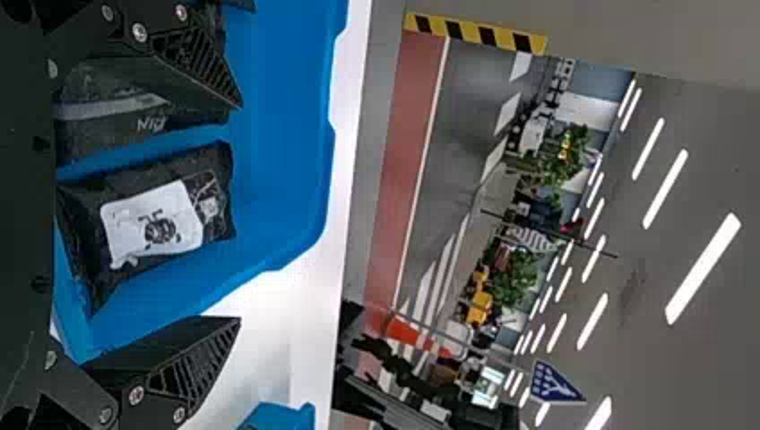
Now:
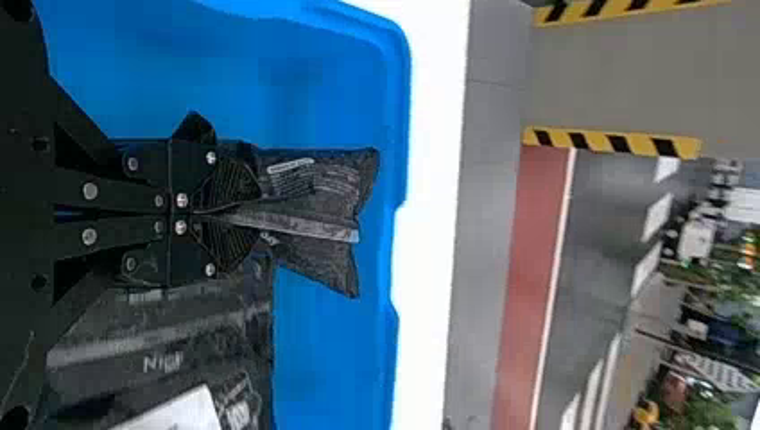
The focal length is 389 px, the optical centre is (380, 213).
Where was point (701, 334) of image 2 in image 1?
[525, 211]
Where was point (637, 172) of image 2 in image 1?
[496, 71]
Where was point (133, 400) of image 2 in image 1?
[123, 186]
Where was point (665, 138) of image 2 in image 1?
[523, 34]
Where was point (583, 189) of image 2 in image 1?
[452, 82]
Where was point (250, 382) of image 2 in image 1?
[217, 182]
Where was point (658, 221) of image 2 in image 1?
[507, 118]
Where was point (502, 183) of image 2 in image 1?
[383, 69]
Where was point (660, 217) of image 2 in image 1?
[509, 115]
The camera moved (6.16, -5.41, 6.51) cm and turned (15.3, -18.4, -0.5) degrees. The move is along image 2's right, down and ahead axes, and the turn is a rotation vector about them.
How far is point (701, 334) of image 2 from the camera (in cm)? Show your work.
Same point in image 1: (525, 211)
Lens distortion: small
With the camera's turn undone = (525, 211) rotated by (-15.3, 18.4, 0.5) degrees = (704, 331)
Shift in x = 704 − 701 = 3 px, too small to triangulate
Depth ≈ 815.2 cm
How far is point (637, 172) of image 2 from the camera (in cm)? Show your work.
Same point in image 1: (496, 71)
Lens distortion: small
With the camera's turn undone = (496, 71) rotated by (-15.3, 18.4, 0.5) degrees = (640, 170)
Shift in x = 640 − 637 = 3 px, too small to triangulate
Depth ≈ 461.1 cm
